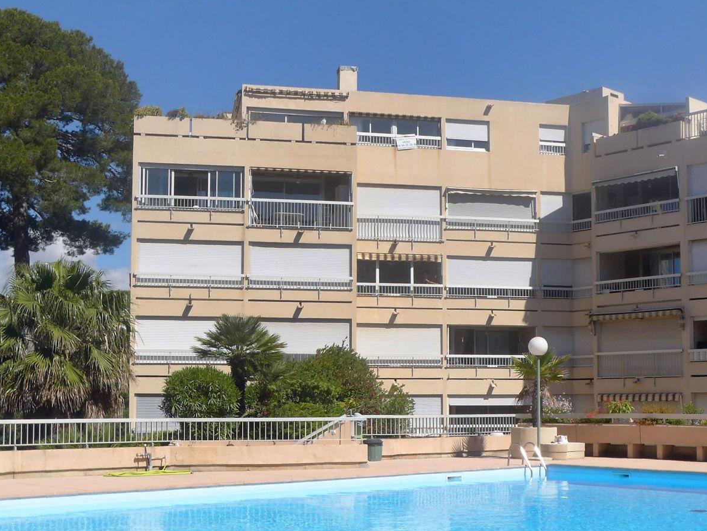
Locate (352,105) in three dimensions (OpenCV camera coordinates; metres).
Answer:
(-0.02, -6.27, 39.39)

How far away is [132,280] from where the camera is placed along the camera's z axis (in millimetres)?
32945

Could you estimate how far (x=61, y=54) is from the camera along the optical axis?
40017mm

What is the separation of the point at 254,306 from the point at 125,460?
13.9 m

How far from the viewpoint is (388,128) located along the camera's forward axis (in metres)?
39.8

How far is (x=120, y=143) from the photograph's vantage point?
4093 cm

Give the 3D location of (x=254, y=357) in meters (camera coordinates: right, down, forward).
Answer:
(-2.63, 2.46, 26.34)

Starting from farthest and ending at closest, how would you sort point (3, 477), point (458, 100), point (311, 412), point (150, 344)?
point (458, 100)
point (150, 344)
point (311, 412)
point (3, 477)

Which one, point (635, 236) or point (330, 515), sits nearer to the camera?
point (330, 515)

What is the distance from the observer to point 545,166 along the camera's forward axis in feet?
126

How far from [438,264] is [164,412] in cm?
1271

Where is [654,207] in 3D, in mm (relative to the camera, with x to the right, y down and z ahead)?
(11028, -2114, 35812)

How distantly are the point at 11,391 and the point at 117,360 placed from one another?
2.61 metres

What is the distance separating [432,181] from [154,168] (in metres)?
10.0

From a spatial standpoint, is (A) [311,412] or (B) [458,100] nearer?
(A) [311,412]

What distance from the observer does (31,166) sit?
35497mm

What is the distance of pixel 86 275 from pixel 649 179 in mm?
21337

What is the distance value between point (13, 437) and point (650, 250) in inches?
1017

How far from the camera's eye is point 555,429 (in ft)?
77.6

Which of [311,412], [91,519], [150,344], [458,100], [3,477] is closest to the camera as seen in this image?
[91,519]

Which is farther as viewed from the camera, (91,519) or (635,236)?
(635,236)

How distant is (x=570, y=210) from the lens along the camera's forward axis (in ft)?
127

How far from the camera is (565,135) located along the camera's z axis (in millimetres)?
39922
